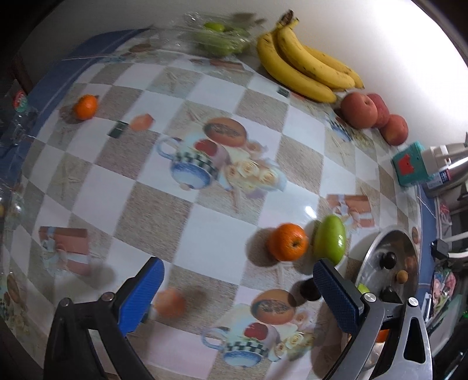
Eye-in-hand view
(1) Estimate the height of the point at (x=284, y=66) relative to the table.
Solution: 3.0 centimeters
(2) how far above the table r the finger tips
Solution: 3.8 centimeters
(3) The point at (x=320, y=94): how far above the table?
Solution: 2.1 centimeters
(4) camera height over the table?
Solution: 17.0 centimeters
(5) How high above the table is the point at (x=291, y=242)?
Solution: 2.8 centimeters
